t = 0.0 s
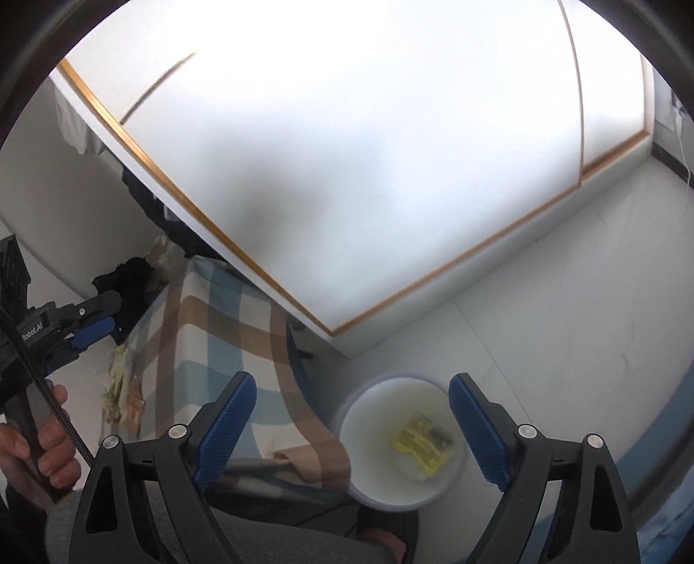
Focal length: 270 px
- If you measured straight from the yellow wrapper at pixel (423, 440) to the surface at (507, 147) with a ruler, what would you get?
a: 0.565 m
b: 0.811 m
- a
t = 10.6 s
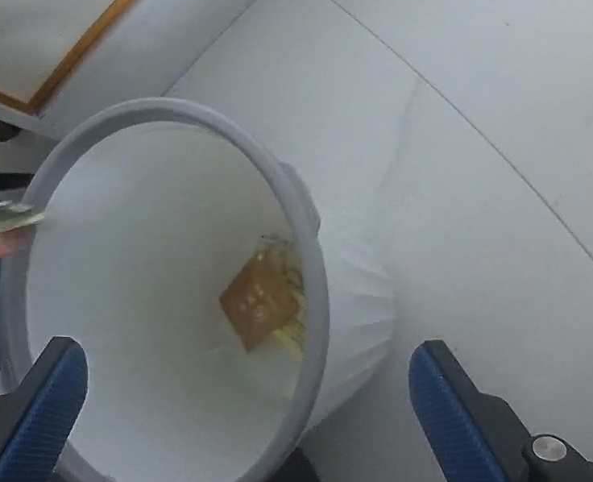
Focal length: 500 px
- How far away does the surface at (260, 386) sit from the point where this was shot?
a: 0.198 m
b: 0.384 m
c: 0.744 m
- b
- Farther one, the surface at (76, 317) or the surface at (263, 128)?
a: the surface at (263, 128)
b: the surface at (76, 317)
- a
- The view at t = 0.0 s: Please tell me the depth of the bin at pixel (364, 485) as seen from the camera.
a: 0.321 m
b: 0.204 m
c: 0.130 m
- a
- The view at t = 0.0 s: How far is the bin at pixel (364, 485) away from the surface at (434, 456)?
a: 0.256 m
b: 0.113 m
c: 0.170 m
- c
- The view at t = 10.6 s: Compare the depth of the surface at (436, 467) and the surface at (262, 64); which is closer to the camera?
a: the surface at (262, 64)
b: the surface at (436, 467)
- b
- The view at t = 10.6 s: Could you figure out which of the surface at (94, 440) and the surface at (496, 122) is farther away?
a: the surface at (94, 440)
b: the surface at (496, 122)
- b
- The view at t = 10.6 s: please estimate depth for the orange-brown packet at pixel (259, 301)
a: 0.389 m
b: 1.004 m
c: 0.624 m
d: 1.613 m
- a
